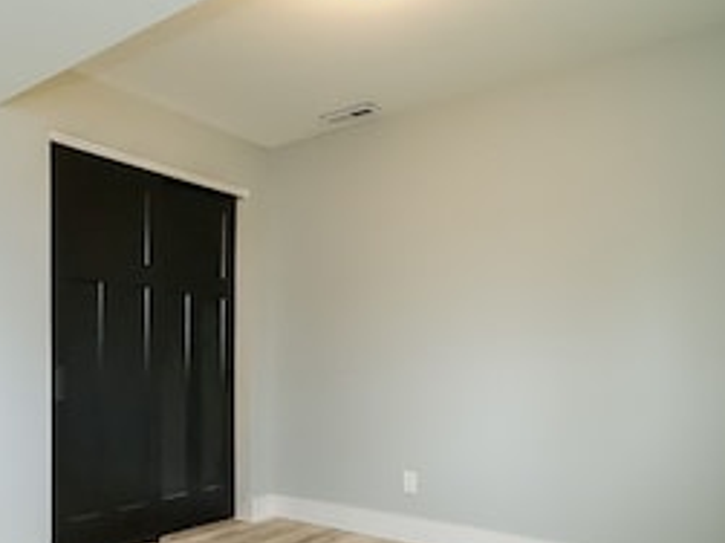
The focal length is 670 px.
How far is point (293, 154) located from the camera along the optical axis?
459 cm

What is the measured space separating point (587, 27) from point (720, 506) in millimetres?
2098

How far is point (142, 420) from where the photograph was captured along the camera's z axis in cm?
349

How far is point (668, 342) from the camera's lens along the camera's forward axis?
3509 mm

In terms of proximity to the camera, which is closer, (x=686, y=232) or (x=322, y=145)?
(x=686, y=232)

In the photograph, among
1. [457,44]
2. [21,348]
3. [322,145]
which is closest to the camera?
[21,348]

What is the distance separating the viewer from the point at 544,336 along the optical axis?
3.75m

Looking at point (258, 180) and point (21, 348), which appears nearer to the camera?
point (21, 348)

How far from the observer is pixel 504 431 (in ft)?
12.4

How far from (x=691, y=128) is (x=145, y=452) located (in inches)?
116

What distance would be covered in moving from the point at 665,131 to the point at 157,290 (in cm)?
248

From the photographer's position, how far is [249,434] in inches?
168

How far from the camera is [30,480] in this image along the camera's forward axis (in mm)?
2728

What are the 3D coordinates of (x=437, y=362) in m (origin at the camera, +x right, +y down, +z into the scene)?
(0.34, 0.53, 3.96)

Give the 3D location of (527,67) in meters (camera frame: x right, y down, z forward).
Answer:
(0.67, -0.94, 3.80)

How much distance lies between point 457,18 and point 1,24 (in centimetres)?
186

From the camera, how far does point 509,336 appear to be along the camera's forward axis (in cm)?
382

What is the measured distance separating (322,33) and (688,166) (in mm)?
1691

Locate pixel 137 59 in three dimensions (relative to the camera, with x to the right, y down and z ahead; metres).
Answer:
(-1.10, -1.01, 3.18)

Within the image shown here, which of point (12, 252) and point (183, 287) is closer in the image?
point (12, 252)

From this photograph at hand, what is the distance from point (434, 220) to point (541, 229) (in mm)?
541

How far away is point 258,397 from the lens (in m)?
4.38

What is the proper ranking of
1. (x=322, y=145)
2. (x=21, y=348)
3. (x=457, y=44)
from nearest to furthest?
1. (x=21, y=348)
2. (x=457, y=44)
3. (x=322, y=145)
